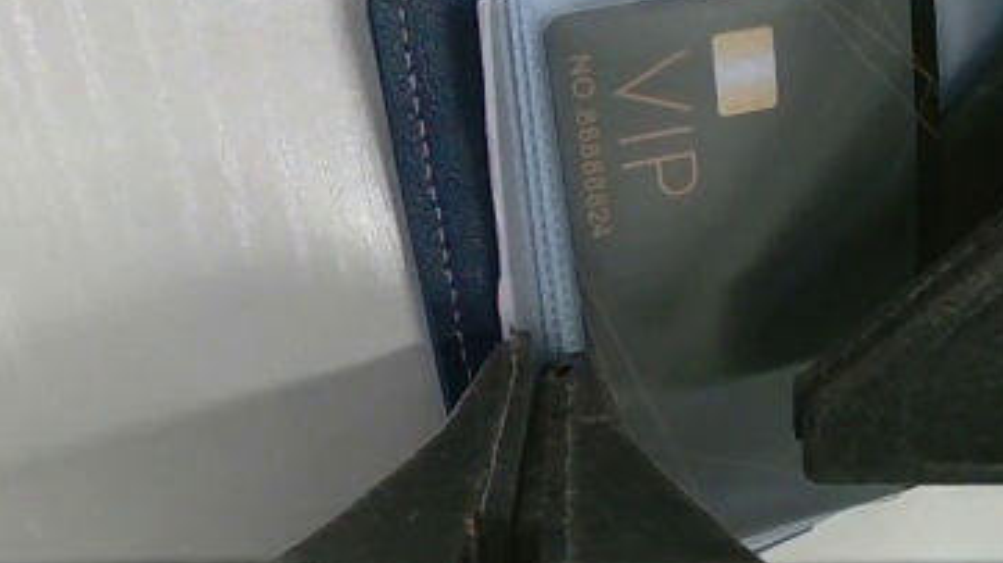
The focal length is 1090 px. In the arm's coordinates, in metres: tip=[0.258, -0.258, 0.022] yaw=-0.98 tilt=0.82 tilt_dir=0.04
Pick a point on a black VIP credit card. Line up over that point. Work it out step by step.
Black VIP credit card: pixel (746, 128)
Going straight down, the gripper lands at: (532, 362)
Error right in the image ≈ 0.023 m
Error up in the image ≈ 0.034 m
Image right, in the arm's axes = (cos(yaw), sin(yaw)) = (cos(-0.98), sin(-0.98)) = (0.557, -0.830)
Image up, in the arm's axes = (-sin(yaw), cos(yaw)) = (0.830, 0.557)
Move = error right × image right + error up × image up = 0.023 × (0.557, -0.830) + 0.034 × (0.830, 0.557) = (0.041, 0.000) m
New position = tip + move = (0.258, -0.258) + (0.041, 0.000) = (0.299, -0.258) m
Distance to move = √(0.041² + 0.000²) = 0.041 m
Already lined up (within 0.02 m)? 0.041 ≥ 0.02, so no
